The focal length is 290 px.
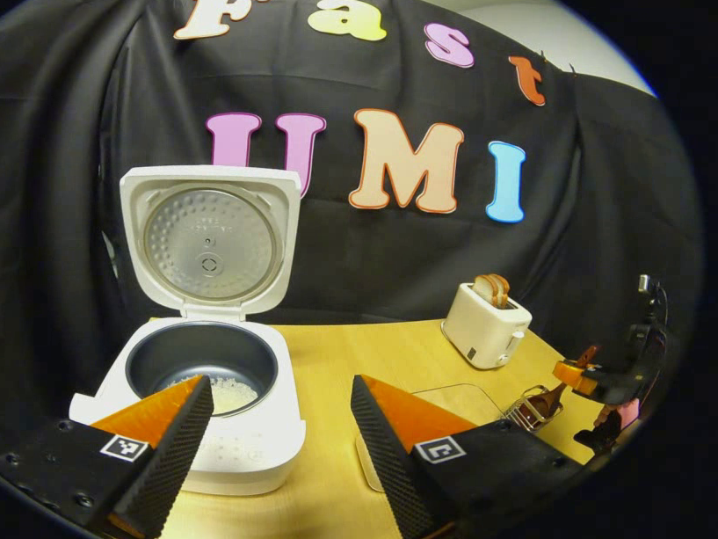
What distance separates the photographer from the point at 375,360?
0.60m

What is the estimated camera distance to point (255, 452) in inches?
6.94

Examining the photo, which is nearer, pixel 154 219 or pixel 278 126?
pixel 154 219

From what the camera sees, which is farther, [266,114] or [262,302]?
[266,114]

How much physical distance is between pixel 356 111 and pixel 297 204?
17.95 inches

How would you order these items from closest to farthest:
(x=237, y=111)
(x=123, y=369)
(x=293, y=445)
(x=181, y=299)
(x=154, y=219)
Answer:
(x=293, y=445) < (x=123, y=369) < (x=154, y=219) < (x=181, y=299) < (x=237, y=111)

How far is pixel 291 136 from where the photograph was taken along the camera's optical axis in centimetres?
58.3

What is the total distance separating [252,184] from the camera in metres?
0.29

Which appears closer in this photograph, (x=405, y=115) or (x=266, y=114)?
(x=266, y=114)

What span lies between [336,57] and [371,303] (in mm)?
788

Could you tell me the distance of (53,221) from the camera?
1.022ft

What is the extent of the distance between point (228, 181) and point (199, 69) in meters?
0.55

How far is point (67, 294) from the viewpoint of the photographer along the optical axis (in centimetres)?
37.5

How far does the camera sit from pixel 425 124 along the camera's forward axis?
645mm

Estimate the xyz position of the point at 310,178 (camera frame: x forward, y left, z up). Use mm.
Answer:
(642, 110, 250)

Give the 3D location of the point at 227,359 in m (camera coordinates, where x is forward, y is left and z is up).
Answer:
(0.394, 0.204, -0.169)

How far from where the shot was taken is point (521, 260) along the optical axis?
2.741ft

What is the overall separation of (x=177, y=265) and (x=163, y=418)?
11.96 inches

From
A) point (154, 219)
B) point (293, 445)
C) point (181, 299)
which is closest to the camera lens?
point (293, 445)

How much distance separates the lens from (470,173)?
0.73 m

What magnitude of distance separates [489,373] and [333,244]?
554mm

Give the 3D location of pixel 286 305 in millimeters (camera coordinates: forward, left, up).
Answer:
(773, 202, -118)

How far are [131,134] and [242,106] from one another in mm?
290
